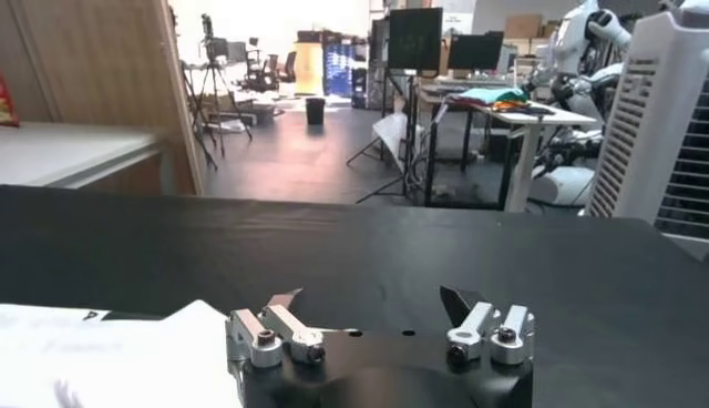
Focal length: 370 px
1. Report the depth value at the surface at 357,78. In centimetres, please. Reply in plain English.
Depth: 618.3 cm.
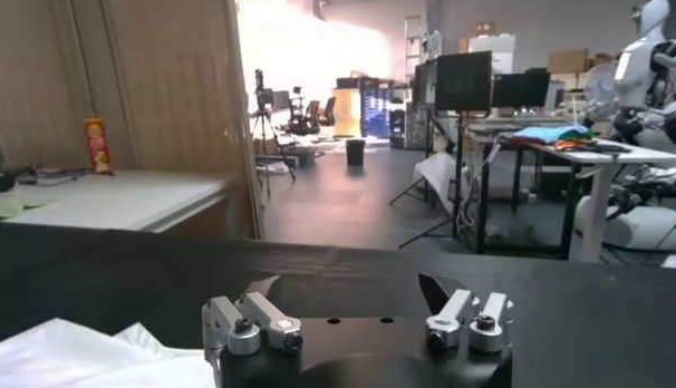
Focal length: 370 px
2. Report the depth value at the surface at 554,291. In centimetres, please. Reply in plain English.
Depth: 50.1 cm.
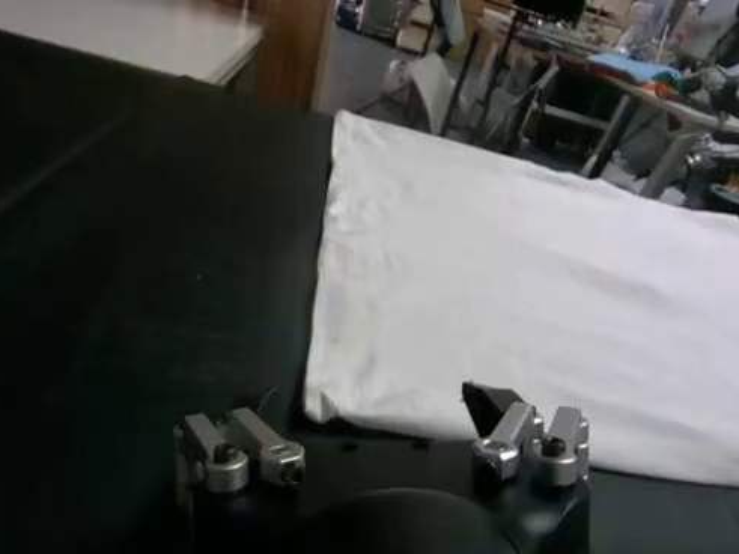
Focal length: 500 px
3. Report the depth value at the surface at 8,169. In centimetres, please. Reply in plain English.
Depth: 34.1 cm.
